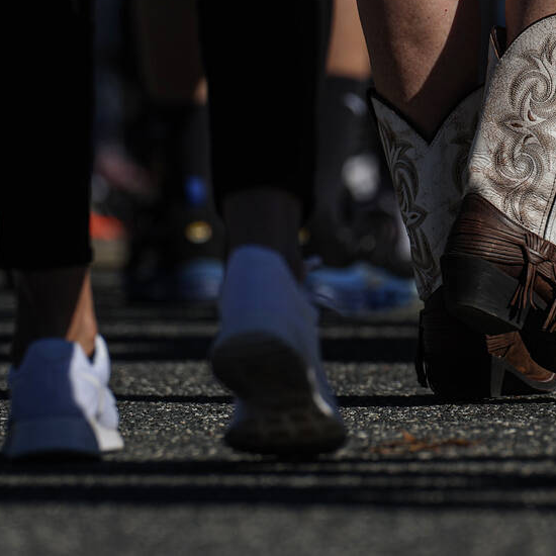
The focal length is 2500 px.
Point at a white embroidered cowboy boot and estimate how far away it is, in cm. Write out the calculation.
Location: (544, 204)
Edge pixels: (540, 19), (551, 368)
Apparent size = √((551 − 540)² + (368 − 19)²) = 349 px
Real size ≈ 32.4 cm
Depth = focal length × real size ÷ apparent size = 2500 × 32.4 ÷ 349 = 232.1 cm
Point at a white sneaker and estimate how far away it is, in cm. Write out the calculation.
Location: (273, 360)
Edge pixels: (247, 246), (295, 452)
Apparent size = √((295 − 247)² + (452 − 246)²) = 212 px
Real size ≈ 15.9 cm
Depth = focal length × real size ÷ apparent size = 2500 × 15.9 ÷ 212 = 187.5 cm
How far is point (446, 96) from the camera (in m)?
2.399
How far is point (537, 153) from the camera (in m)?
2.315
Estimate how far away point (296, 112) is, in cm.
192.8
